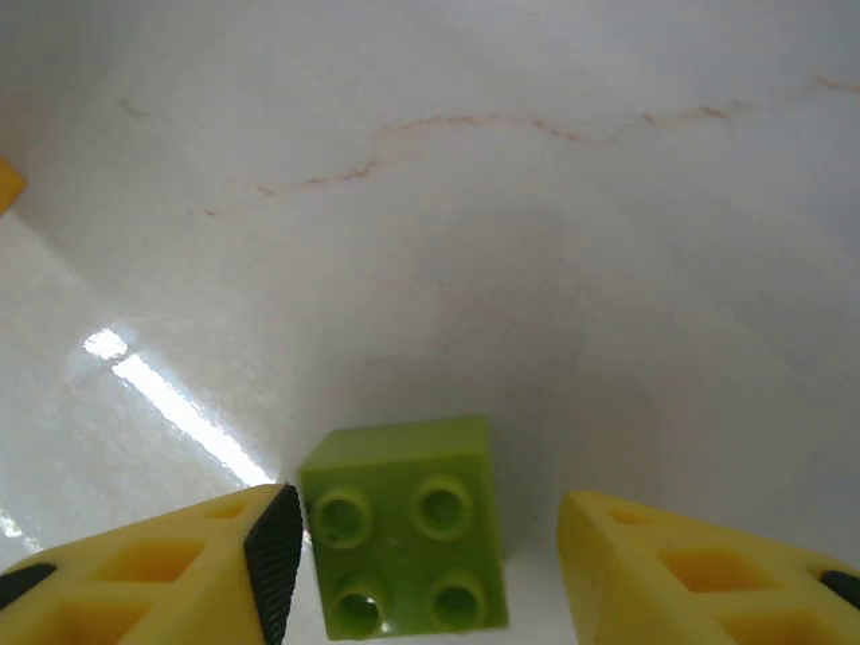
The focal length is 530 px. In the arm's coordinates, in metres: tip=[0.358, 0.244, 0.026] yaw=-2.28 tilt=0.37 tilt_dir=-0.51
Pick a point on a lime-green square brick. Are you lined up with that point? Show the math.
Lime-green square brick: at (405, 544)
Where the gripper would land: (435, 511)
Gap right in the image ≈ -0.004 m
Gap up in the image ≈ -0.002 m
Image right, in the arm's axes = (cos(yaw), sin(yaw)) = (cos(-2.28), sin(-2.28)) = (-0.651, -0.759)
Image up, in the arm's axes = (-sin(yaw), cos(yaw)) = (0.759, -0.651)
Move = gap right × image right + gap up × image up = -0.004 × (-0.651, -0.759) + (-0.002) × (0.759, -0.651) = (0.001, 0.004) m
Goal = tip + move = (0.358, 0.244) + (0.001, 0.004) = (0.359, 0.248) m
Distance to move = √(0.001² + 0.004²) = 0.004 m
Lined up (within 0.02 m)? 0.004 < 0.02, so yes
